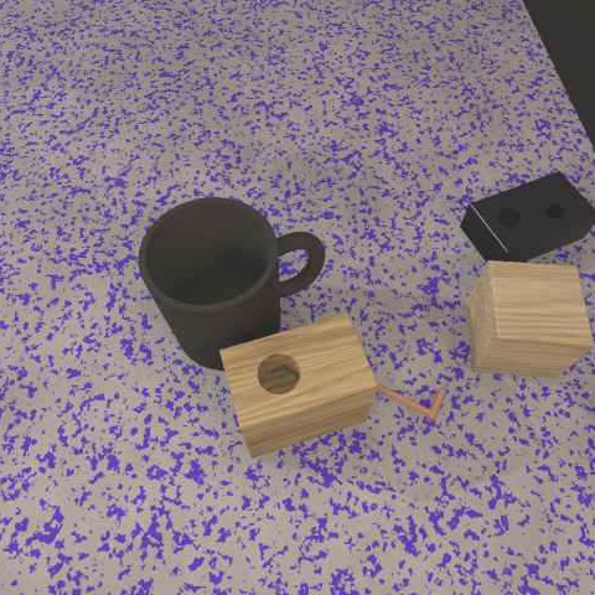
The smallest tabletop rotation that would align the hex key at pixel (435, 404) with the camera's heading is 60 degrees.
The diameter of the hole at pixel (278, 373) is 21mm.
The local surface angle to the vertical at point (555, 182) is 90 degrees.
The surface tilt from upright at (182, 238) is 1 degree.
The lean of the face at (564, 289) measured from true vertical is 90 degrees.
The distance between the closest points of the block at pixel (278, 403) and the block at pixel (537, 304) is 72mm.
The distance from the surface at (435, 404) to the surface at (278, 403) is 105mm.
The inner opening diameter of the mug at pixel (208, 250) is 63mm.
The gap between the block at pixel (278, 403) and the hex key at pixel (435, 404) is 5mm.
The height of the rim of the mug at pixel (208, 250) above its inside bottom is 71mm.
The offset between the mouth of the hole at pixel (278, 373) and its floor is 22mm.
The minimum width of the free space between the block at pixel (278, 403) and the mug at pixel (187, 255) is 11mm.
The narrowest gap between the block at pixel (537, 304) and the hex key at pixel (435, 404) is 23mm.
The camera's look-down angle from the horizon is 60 degrees.
